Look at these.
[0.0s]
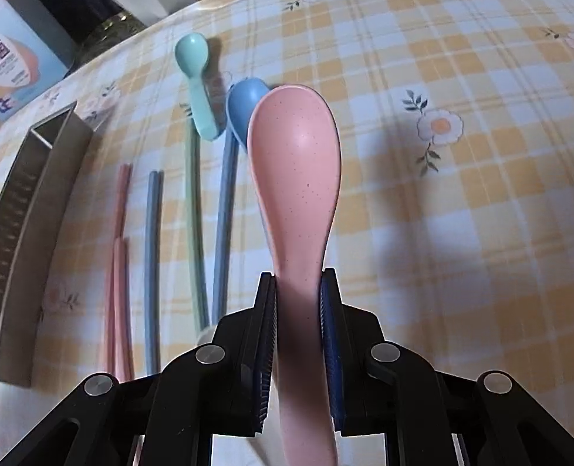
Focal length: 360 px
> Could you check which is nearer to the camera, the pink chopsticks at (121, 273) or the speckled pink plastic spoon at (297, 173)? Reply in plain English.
The speckled pink plastic spoon, by the look of it.
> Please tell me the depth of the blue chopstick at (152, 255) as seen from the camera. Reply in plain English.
About 237 mm from the camera.
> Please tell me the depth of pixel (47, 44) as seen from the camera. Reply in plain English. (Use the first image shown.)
Roughly 477 mm from the viewpoint.
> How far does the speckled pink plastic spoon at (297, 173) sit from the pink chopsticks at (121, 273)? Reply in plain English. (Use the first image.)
I get 174 mm.
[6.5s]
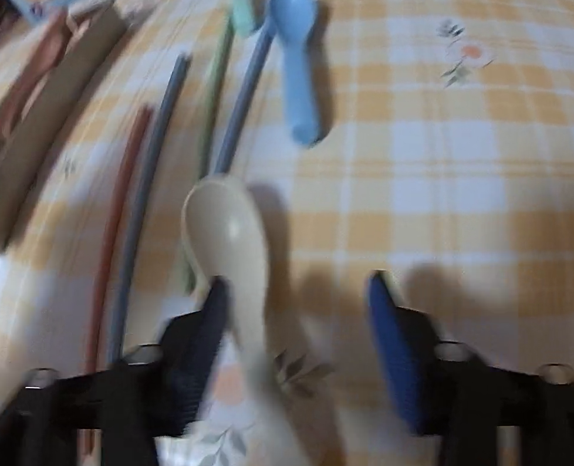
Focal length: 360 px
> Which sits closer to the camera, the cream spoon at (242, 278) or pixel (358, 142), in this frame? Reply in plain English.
Should be the cream spoon at (242, 278).
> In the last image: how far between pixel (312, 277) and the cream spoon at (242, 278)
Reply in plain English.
Estimated: 30 mm.
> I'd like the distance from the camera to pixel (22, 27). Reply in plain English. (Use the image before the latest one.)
About 426 mm.
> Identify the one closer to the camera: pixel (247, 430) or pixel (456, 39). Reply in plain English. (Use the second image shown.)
The closer one is pixel (247, 430).
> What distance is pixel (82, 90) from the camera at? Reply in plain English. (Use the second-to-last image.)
Its depth is about 412 mm.
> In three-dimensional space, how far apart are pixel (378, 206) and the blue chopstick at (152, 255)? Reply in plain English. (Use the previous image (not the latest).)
About 151 mm, straight-line.
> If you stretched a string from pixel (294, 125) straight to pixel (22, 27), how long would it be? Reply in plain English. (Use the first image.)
Around 628 mm, point to point.
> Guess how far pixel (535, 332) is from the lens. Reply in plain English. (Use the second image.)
Roughly 120 mm from the viewpoint.
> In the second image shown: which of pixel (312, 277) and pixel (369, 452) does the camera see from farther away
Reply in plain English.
Pixel (312, 277), by depth.
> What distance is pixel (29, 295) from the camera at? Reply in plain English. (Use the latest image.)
Close to 198 mm.
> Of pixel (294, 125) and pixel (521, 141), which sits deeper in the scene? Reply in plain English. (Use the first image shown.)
Pixel (521, 141) sits farther back.
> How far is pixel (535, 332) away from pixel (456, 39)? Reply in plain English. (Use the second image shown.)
~186 mm
